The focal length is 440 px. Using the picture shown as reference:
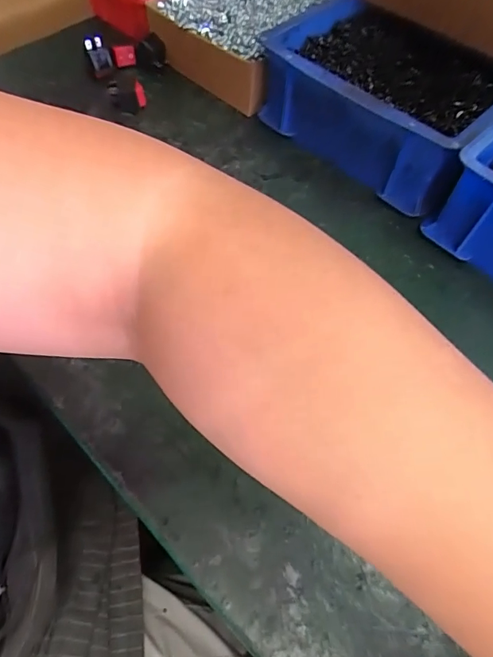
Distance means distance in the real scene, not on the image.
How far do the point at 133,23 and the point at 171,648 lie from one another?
649 millimetres

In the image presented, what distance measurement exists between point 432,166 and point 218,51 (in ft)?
0.792

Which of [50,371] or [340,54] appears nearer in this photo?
[50,371]

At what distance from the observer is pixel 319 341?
11.1 centimetres

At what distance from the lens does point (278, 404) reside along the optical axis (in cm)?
12.0

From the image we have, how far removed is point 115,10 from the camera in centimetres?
49.4

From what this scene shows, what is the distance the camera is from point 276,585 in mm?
258

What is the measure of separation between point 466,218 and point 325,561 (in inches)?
10.49

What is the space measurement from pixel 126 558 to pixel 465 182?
446 millimetres

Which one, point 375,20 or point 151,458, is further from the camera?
point 375,20

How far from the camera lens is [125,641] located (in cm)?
38.8

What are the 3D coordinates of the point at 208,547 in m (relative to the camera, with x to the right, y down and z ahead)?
(-0.023, 0.129, 0.264)

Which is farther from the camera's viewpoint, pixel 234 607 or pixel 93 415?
pixel 93 415

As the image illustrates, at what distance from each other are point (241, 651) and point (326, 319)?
0.438 m

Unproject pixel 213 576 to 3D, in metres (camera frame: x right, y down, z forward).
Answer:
(-0.019, 0.142, 0.258)

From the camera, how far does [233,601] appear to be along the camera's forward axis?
0.255 meters

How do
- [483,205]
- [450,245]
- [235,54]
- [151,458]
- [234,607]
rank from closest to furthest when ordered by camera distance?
[234,607]
[151,458]
[483,205]
[450,245]
[235,54]

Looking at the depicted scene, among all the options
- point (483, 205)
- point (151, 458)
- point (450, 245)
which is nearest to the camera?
point (151, 458)

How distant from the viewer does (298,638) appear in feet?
0.817

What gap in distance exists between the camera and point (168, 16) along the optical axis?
1.469 ft

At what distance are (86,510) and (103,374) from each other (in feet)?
0.733

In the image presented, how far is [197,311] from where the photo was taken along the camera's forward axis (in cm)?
11.4

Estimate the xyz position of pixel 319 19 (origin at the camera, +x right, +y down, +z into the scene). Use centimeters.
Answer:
(7.0, -29.7, 41.0)
